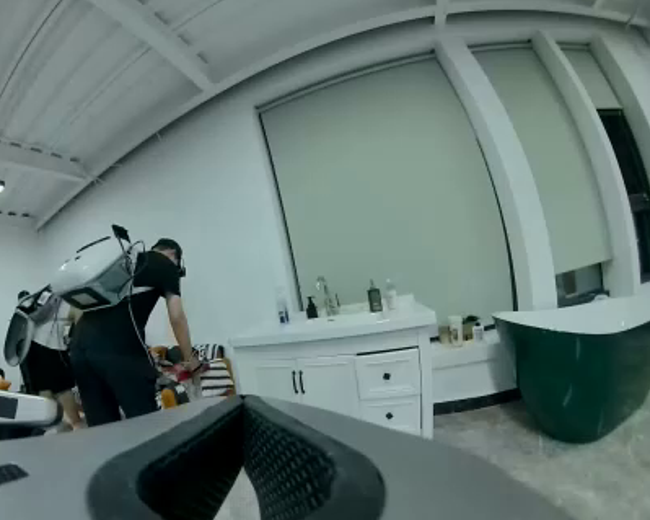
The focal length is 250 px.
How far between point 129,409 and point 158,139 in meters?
2.34

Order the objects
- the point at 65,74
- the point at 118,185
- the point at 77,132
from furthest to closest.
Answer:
1. the point at 118,185
2. the point at 77,132
3. the point at 65,74

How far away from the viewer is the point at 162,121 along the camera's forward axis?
1.71 m

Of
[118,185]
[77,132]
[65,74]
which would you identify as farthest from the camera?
[118,185]

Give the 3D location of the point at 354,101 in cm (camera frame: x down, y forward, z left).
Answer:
(-121.2, 179.6, -28.0)

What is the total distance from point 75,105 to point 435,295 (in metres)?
3.20

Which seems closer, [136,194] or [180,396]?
[180,396]

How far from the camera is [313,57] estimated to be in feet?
5.52

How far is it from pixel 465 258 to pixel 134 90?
283.5 cm

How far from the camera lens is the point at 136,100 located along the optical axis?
1.50m

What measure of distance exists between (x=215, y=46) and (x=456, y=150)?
74.62 inches

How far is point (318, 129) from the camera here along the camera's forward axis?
6.014 ft

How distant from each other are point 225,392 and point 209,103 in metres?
2.37

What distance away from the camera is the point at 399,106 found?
1.75 metres

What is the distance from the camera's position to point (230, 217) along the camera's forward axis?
1.75 meters

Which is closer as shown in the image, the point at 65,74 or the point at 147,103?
the point at 65,74

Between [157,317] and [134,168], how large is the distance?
1563mm

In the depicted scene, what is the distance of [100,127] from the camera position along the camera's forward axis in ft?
5.06

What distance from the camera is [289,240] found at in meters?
1.86

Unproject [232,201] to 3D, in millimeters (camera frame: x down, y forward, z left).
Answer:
(-459, 1754, 686)

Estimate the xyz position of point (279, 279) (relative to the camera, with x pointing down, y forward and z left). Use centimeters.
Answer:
(13.5, 168.0, 31.0)

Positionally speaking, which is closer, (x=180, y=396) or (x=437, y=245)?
(x=180, y=396)

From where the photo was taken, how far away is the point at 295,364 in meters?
1.16
